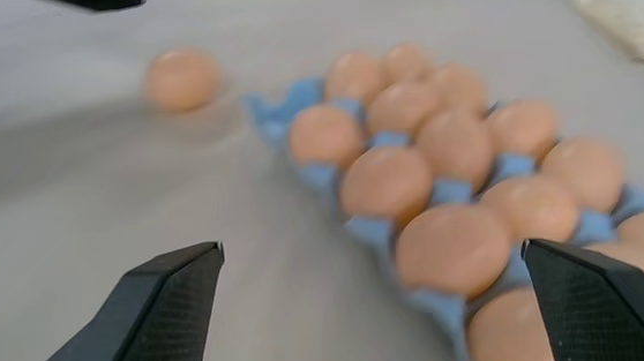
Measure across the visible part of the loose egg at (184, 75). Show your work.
Physical size ≈ 4.3 cm
Endpoints: (184, 49), (184, 113)
Size in pixels = 113 - 49 = 64 px
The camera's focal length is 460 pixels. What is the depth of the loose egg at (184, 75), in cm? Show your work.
Depth = focal length × physical size / size in pixels = 460 × 4.3 / 64 = 30.9 cm
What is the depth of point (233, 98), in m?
0.334
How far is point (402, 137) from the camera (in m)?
0.246
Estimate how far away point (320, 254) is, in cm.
22.5
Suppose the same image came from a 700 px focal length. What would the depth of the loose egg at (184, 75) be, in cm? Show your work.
Depth = focal length × physical size / size in pixels = 700 × 4.3 / 64 = 47.0 cm
